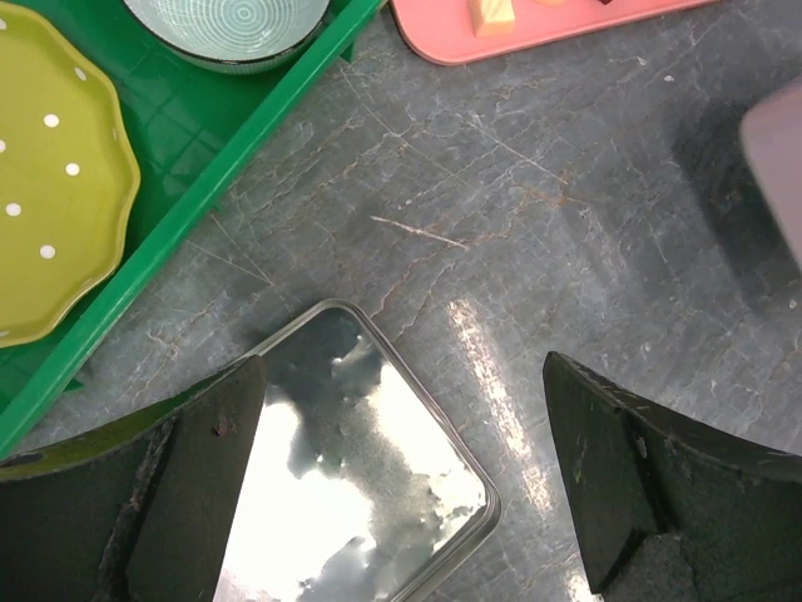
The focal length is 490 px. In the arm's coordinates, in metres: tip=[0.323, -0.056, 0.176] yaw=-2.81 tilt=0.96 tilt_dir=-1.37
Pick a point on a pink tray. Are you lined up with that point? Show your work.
Pink tray: pixel (435, 25)
Spot straight below the gripper: (357, 350)
Gap right in the picture: about 0.050 m
Gap up in the picture: about 0.216 m
Picture right, in the arm's axes = (cos(yaw), sin(yaw)) = (cos(-2.81), sin(-2.81)) = (-0.946, -0.326)
Picture up, in the arm's axes = (-sin(yaw), cos(yaw)) = (0.326, -0.946)
Move = gap right * picture right + gap up * picture up = 0.050 * (-0.946, -0.326) + 0.216 * (0.326, -0.946) = (0.023, -0.221) m
New position = tip + move = (0.323, -0.056) + (0.023, -0.221) = (0.346, -0.277) m
Distance to move = sqrt(0.023^2 + (-0.221)^2) = 0.222 m
Lined up (within 0.02 m)? 0.222 >= 0.02, so no
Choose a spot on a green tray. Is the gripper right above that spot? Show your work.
Green tray: pixel (196, 122)
Spot straight below the gripper: (357, 350)
Gap right in the picture: about -0.098 m
Gap up in the picture: about 0.139 m
Picture right, in the arm's axes = (cos(yaw), sin(yaw)) = (cos(-2.81), sin(-2.81)) = (-0.946, -0.326)
Picture up, in the arm's axes = (-sin(yaw), cos(yaw)) = (0.326, -0.946)
Move = gap right * picture right + gap up * picture up = -0.098 * (-0.946, -0.326) + 0.139 * (0.326, -0.946) = (0.138, -0.100) m
New position = tip + move = (0.323, -0.056) + (0.138, -0.100) = (0.461, -0.156) m
Distance to move = sqrt(0.138^2 + (-0.100)^2) = 0.170 m
Lined up (within 0.02 m)? 0.170 >= 0.02, so no
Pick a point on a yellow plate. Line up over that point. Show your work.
Yellow plate: pixel (68, 163)
Spot straight below the gripper: (357, 350)
Gap right in the picture: about -0.162 m
Gap up in the picture: about 0.106 m
Picture right, in the arm's axes = (cos(yaw), sin(yaw)) = (cos(-2.81), sin(-2.81)) = (-0.946, -0.326)
Picture up, in the arm's axes = (-sin(yaw), cos(yaw)) = (0.326, -0.946)
Move = gap right * picture right + gap up * picture up = -0.162 * (-0.946, -0.326) + 0.106 * (0.326, -0.946) = (0.188, -0.047) m
New position = tip + move = (0.323, -0.056) + (0.188, -0.047) = (0.511, -0.103) m
Distance to move = sqrt(0.188^2 + (-0.047)^2) = 0.194 m
Lined up before the move (within 0.02 m)? 0.194 >= 0.02, so no
